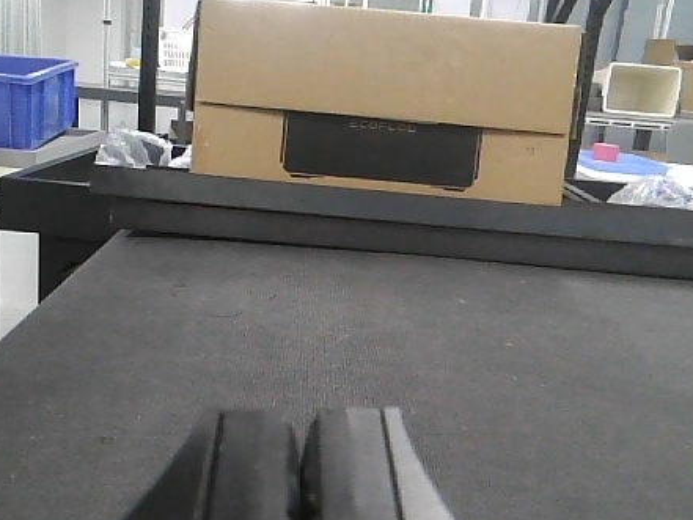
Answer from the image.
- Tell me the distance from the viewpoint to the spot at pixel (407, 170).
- roughly 95.1 cm
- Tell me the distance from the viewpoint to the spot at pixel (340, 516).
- roughly 8.7 cm
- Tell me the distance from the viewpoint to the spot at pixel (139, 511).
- roughly 8.7 cm
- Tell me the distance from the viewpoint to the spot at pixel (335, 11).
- roughly 95.0 cm
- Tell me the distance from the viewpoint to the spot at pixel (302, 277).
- roughly 82.7 cm
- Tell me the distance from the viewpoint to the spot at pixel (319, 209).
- roughly 91.8 cm
